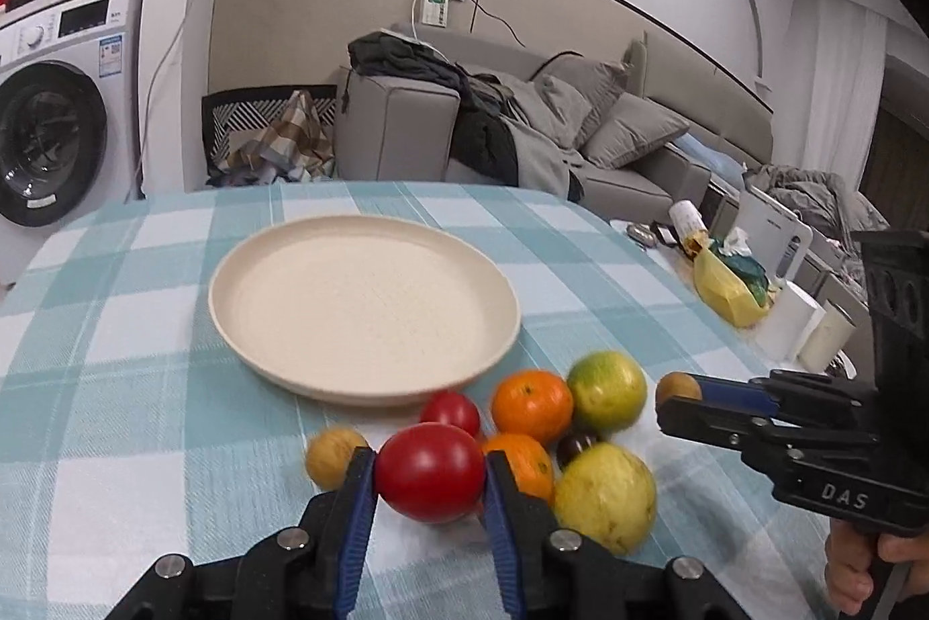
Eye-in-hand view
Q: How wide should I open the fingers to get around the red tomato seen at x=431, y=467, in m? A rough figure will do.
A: Around 0.03 m.
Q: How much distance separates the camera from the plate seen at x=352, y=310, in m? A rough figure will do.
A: Around 0.27 m.
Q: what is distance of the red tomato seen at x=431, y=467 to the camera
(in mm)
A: Around 104 mm.
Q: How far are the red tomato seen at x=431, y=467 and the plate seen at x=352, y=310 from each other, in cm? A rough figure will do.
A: Around 18 cm.
